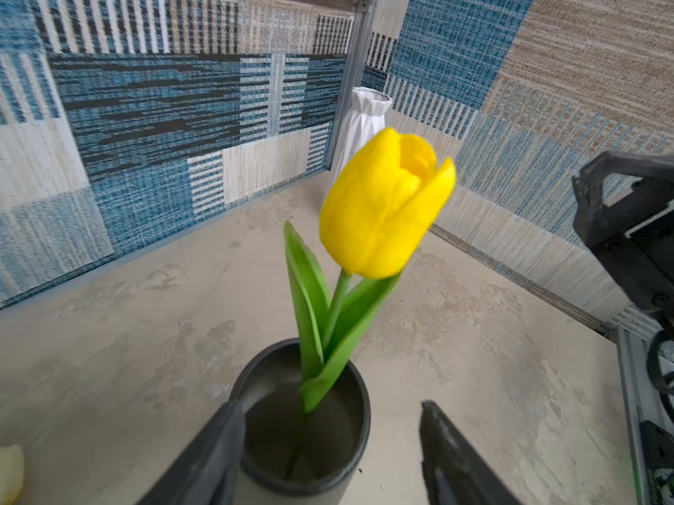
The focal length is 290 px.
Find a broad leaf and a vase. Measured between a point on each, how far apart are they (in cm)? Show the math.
Broad leaf: at (308, 286), depth ≈ 13.5 cm
Vase: at (273, 497), depth ≈ 12.2 cm
Gap across the image ≈ 8.3 cm
Depth gap = 13.5 - 12.2 = 1.3 cm
Straight-line distance = √(gap across the image² + depth gap²) = √(8.3² + 1.3²) = 8.4 cm
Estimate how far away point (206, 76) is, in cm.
44.7
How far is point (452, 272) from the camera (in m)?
0.597
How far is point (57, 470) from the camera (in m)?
0.267
